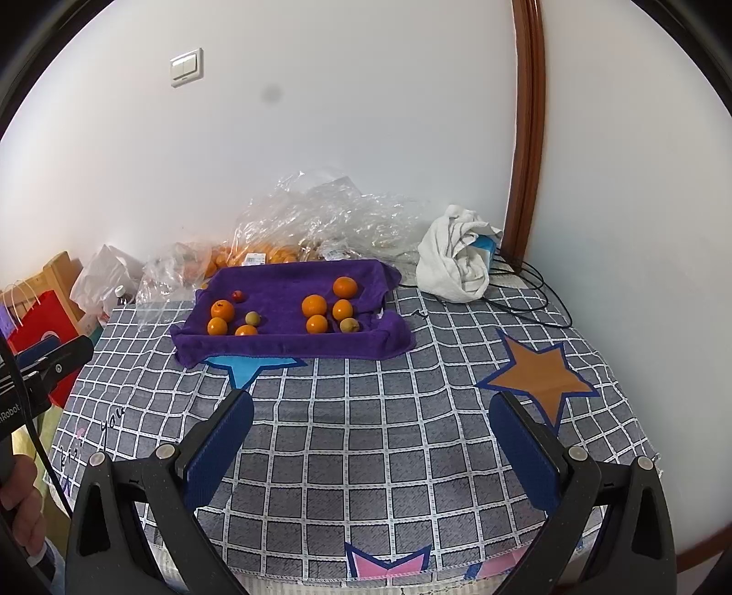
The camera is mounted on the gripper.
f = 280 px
The segment joining the purple towel located at (293, 279) and the surface at (239, 184) has a length of 29 centimetres.
The depth of the surface at (265, 206) is 57 centimetres.
The purple towel located at (293, 279) sits 53 centimetres from the camera.
The range from the camera to the surface at (164, 208) is 56 centimetres.
Relative to the camera, the surface at (275, 421) sits at a depth of 30 centimetres.
Looking through the camera, the surface at (239, 184) is about 56 centimetres away.
The vector from the surface at (299, 161) to the surface at (275, 421) has a length of 53 centimetres.
